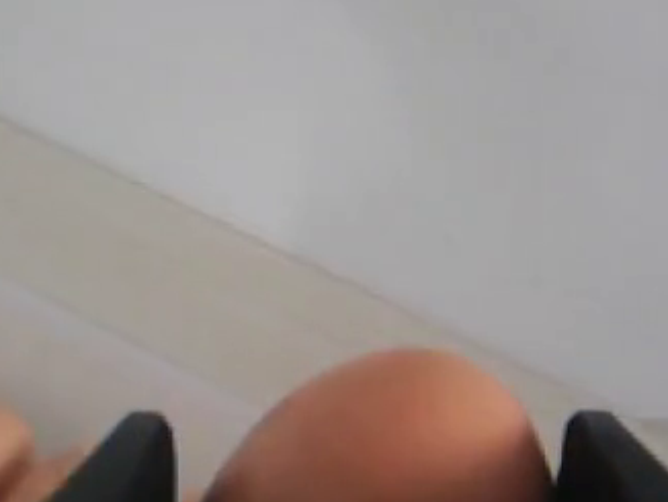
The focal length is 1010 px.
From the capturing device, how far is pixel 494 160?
1.550 ft

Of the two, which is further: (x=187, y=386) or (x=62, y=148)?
(x=62, y=148)

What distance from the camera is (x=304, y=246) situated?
0.547m

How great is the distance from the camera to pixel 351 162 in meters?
0.516

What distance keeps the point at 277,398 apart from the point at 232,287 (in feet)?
0.315

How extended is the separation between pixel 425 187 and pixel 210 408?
21.6 cm

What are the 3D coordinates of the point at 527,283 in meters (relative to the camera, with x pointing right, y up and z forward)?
(0.093, -0.016, 0.482)

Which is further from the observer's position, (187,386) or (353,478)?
(187,386)

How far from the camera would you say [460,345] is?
505 millimetres

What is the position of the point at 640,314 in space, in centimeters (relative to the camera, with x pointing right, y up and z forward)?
(14.0, -2.9, 45.7)

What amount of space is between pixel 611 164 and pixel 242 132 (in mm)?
204

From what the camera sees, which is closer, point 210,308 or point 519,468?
point 519,468

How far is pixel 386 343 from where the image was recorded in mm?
490

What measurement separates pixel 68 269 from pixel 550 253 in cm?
23.0

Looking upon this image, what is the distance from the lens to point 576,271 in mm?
467

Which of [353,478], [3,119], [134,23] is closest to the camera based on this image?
[353,478]

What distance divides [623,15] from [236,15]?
0.674 ft

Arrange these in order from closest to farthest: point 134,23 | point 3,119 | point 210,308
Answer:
point 210,308 → point 134,23 → point 3,119

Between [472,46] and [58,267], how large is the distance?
22.4cm

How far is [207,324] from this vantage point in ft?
1.551

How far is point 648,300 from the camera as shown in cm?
45.2

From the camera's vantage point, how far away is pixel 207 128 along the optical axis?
56.0 cm

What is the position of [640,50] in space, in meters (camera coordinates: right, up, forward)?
(0.130, 0.085, 0.421)
